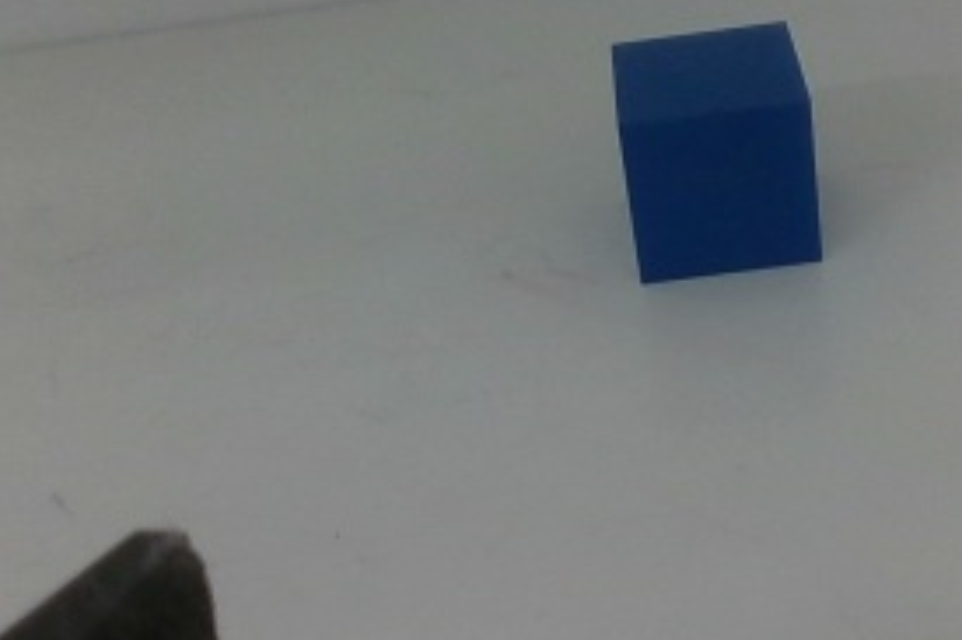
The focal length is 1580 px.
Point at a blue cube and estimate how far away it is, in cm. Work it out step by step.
Pixel: (715, 159)
Opposite edges: (703, 34), (735, 270)
Size in the image = sqrt((735 - 703)**2 + (270 - 34)**2) = 238 px
Physical size ~ 6.7 cm
Distance from the camera = focal length * physical size / size in the image = 1580 * 6.7 / 238 = 44.5 cm
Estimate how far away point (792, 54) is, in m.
0.432
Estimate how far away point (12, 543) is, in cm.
37.6
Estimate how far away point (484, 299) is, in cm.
44.2
